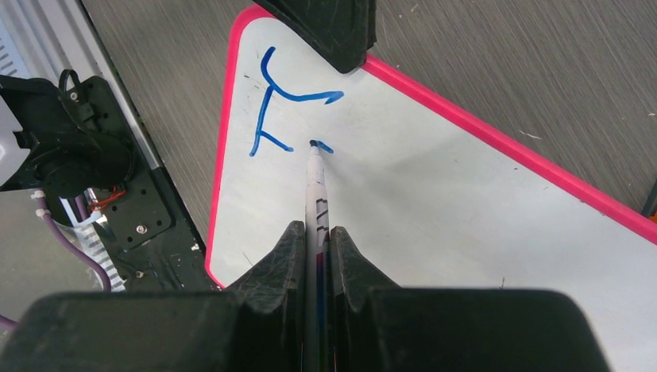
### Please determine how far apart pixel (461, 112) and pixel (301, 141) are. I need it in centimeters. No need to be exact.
roughly 8 cm

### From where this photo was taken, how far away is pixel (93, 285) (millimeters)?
roughly 397 mm

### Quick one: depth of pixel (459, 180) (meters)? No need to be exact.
roughly 0.16 m

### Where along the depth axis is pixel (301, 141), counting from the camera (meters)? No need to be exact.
roughly 0.19 m

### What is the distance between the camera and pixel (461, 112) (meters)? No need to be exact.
roughly 0.14 m

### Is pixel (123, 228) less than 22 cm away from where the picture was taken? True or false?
false

